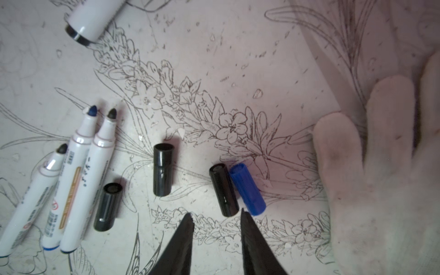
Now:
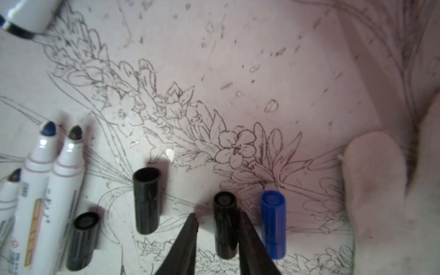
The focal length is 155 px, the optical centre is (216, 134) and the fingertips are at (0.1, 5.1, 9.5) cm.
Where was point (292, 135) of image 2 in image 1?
[274, 116]
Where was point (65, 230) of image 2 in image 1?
[95, 196]
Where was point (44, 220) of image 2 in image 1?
[82, 184]
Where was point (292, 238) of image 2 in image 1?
[278, 205]
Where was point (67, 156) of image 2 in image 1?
[105, 131]
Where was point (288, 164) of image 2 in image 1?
[272, 140]
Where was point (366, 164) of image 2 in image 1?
[329, 137]
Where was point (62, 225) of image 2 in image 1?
[94, 190]
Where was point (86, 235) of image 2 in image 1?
[112, 199]
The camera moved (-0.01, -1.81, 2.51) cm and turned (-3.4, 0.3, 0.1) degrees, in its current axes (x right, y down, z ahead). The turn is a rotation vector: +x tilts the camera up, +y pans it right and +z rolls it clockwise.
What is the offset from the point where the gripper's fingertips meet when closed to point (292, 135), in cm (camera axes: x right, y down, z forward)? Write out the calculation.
In image 1: (274, 116)
Lens distortion: small
Corrected for the turn = (274, 116) rotated by (3.4, -0.3, -0.1) degrees = (274, 107)
Parallax in y = 107 - 135 = -28 px
Pixels from centre = 107 - 134 = -27 px
Depth = (focal length × move down - pixels from centre × move ahead) / parallax = (155 × (-1.81) - (-27) × 2.51) / (-28) = (-280.55 - (-67.77)) / (-28) = -212.78 / (-28) = 7.6 cm
Right of the camera = (x - centre x) × depth / focal length = (292 - 216) × 7.6 / 155 = 3.7 cm
Down from the camera = (y - centre y) × depth / focal length = (135 - 134) × 7.6 / 155 = 0.0 cm
Offset = (right, down, depth) - fingertips = (3.7, 0.0, 7.6) - (0.1, 5.1, 9.5) = (3.6, -5.1, -1.9) cm
Between the fingers? no
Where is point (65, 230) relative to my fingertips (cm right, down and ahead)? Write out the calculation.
In image 1: (95, 196)
Lens distortion: small
Corrected for the turn = (95, 196) rotated by (3.4, -0.3, -0.1) degrees = (96, 186)
Parallax in y = 186 - 230 = -44 px
Pixels from centre = 186 - 134 = 52 px
Depth = (focal length × move down - pixels from centre × move ahead) / parallax = (155 × (-1.81) - 52 × 2.51) / (-44) = (-280.55 - 130.52) / (-44) = -411.07 / (-44) = 9.3 cm
Right of the camera ≈ -9.0 cm
Down from the camera ≈ 5.4 cm
Offset = (right, down, depth) - fingertips = (-9.0, 5.4, 9.3) - (0.1, 5.1, 9.5) = (-9.1, 0.3, -0.2) cm
Between the fingers? no
